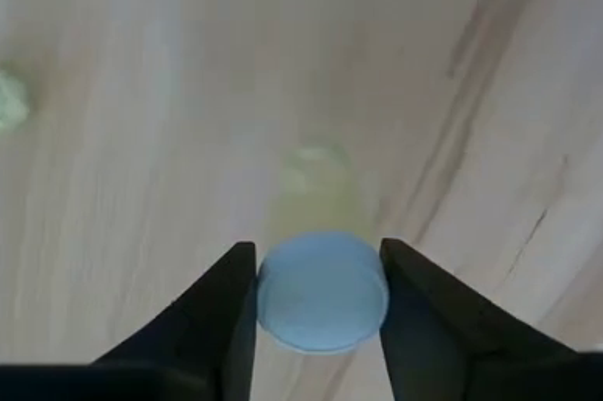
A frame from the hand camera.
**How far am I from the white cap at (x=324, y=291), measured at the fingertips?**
0.018 metres.

